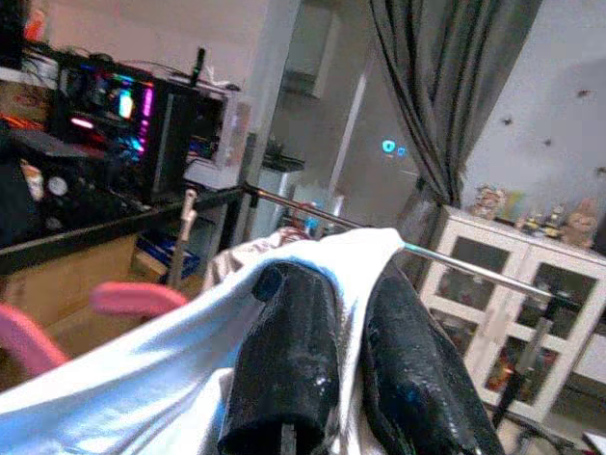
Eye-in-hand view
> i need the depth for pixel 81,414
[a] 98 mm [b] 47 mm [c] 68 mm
[a] 98 mm
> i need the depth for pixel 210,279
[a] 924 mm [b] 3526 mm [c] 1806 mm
[a] 924 mm
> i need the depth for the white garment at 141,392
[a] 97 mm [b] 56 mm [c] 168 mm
[a] 97 mm
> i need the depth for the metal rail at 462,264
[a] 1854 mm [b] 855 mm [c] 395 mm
[b] 855 mm
